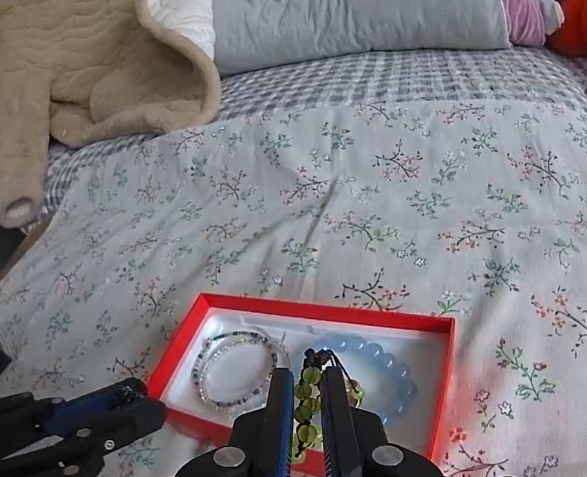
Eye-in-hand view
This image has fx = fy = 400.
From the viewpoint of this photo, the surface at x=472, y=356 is 0.239 metres away.
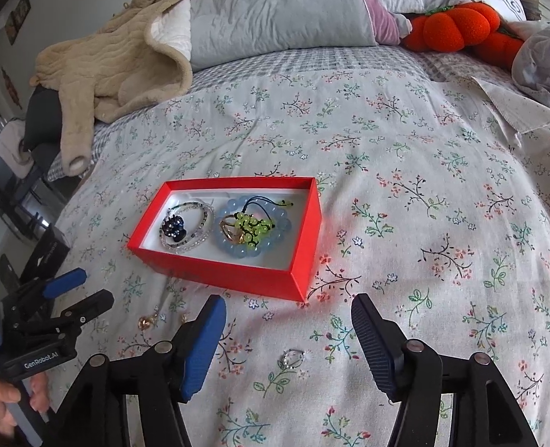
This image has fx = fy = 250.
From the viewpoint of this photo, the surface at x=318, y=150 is 0.305 metres away.
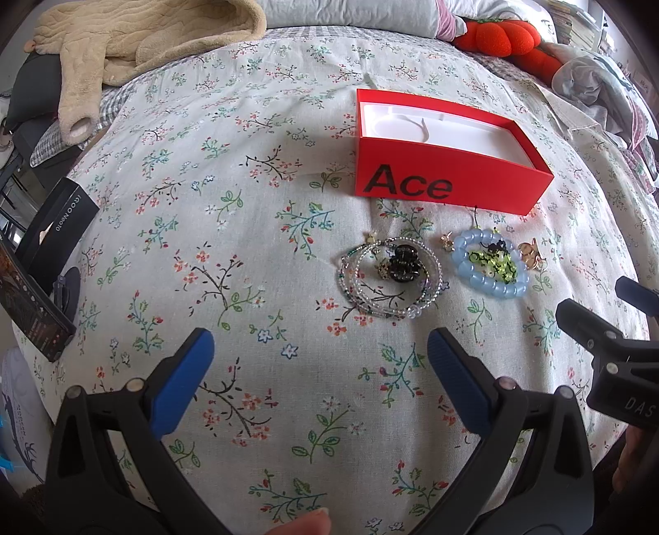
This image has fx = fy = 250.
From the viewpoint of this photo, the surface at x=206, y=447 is 0.111 metres away.
